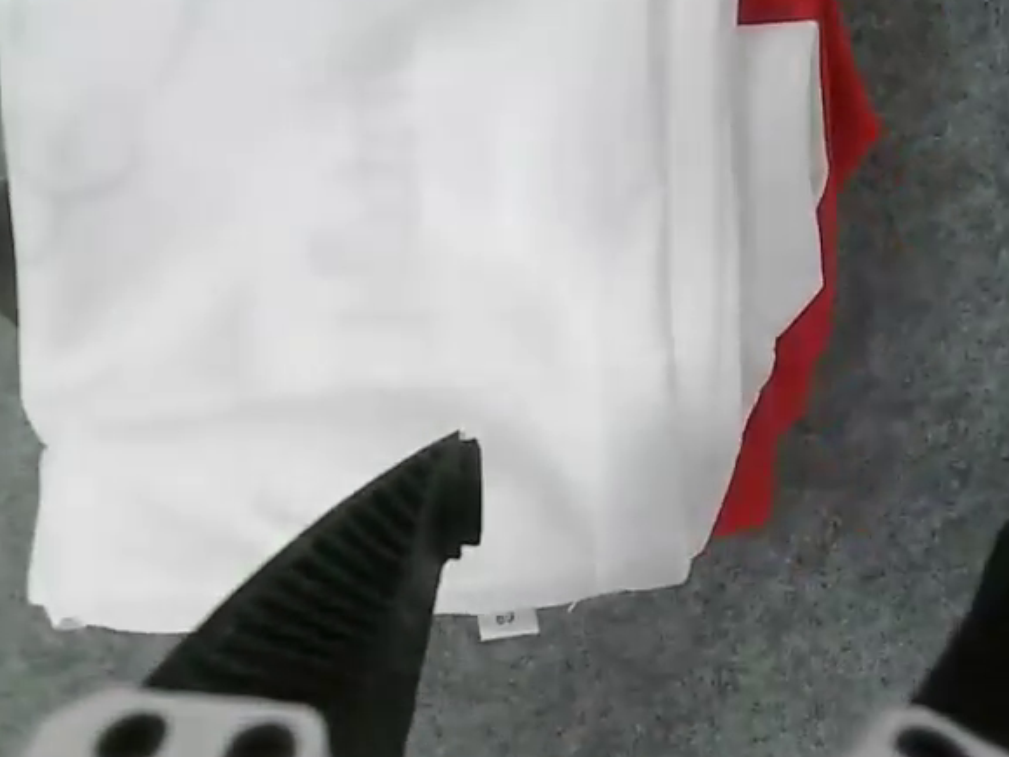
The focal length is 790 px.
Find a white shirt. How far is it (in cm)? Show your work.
Pixel: (368, 260)
Edges: (19, 300), (819, 258)
Size in the image = √((819 - 19)² + (300 - 258)²) = 801 px
Physical size ≈ 17.4 cm
Distance from the camera = focal length × physical size / size in the image = 790 × 17.4 / 801 = 17.2 cm
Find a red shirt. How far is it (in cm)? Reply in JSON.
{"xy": [849, 126], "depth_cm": 17.6}
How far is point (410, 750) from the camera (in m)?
0.25
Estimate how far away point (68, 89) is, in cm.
16.7
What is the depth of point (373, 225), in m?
0.17
